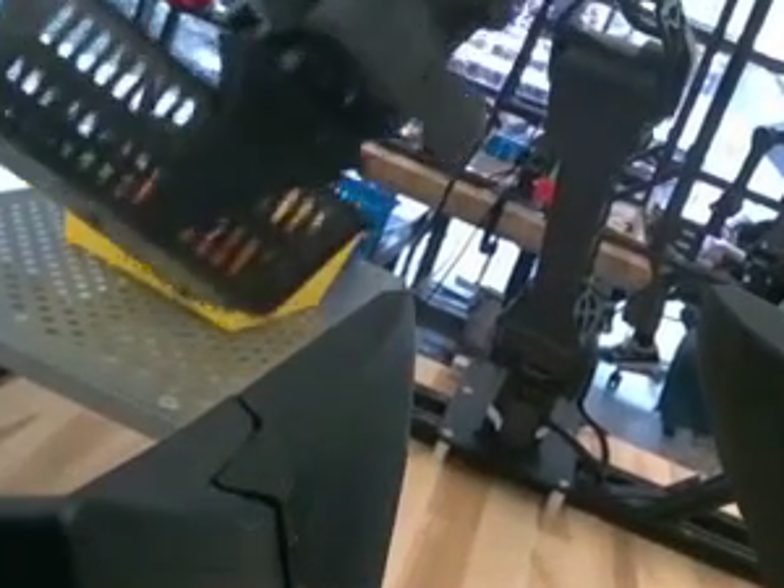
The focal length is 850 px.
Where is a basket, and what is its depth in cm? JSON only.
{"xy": [77, 103], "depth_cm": 27.1}
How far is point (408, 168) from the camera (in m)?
2.114
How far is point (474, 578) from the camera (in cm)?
58.8
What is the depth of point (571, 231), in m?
0.639
